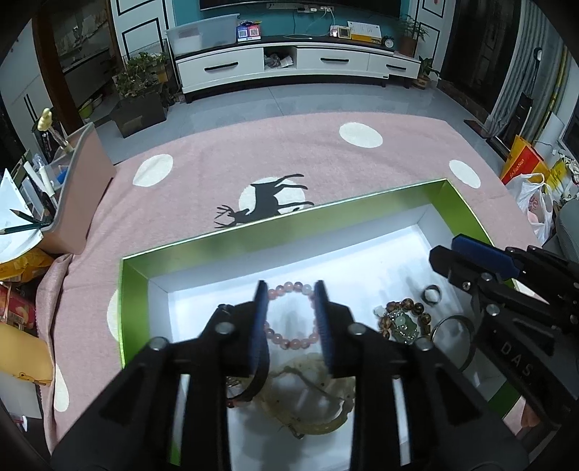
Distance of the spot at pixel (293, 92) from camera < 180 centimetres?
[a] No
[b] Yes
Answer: b
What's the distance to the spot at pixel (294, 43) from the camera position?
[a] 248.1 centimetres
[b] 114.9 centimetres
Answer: b
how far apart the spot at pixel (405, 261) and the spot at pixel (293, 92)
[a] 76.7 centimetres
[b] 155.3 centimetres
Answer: b
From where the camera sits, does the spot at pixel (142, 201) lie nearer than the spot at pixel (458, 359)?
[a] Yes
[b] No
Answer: b
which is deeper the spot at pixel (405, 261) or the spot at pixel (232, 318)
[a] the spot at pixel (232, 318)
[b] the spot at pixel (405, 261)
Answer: b
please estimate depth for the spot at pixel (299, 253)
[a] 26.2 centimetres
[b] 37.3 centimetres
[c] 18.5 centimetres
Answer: c
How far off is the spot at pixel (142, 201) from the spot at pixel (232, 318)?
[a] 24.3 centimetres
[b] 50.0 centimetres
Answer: a
